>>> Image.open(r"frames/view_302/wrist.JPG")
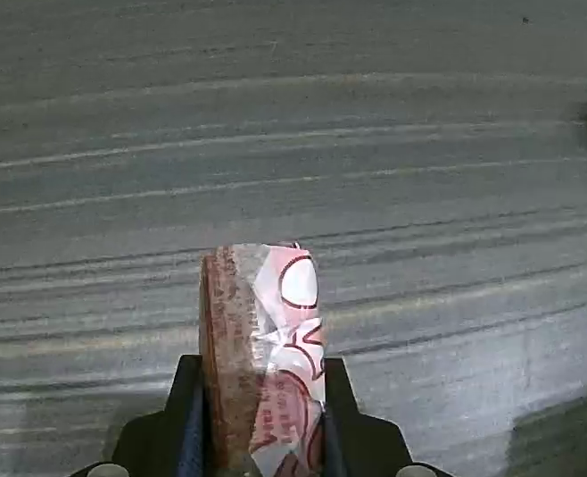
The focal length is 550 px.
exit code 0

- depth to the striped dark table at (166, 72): 15.9cm.
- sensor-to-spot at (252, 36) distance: 16.9cm.
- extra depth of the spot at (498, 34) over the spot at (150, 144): 4.2cm.
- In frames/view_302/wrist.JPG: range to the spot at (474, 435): 13.0cm.
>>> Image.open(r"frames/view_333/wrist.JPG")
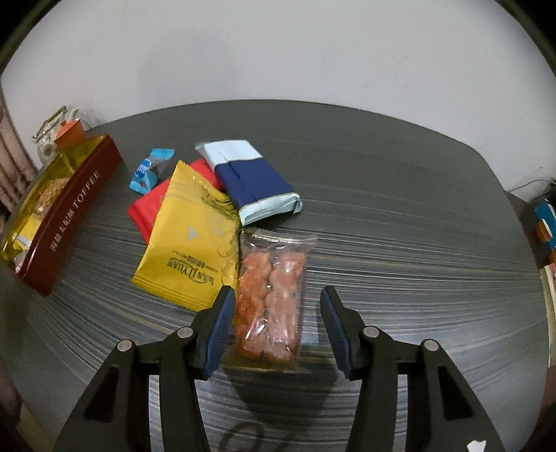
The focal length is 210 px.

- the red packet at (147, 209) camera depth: 17.1cm.
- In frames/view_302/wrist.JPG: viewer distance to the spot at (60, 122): 14.7cm.
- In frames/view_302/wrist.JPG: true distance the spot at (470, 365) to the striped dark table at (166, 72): 12.1cm.
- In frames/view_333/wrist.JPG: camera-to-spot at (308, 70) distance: 27.9cm.
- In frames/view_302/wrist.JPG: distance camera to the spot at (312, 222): 14.6cm.
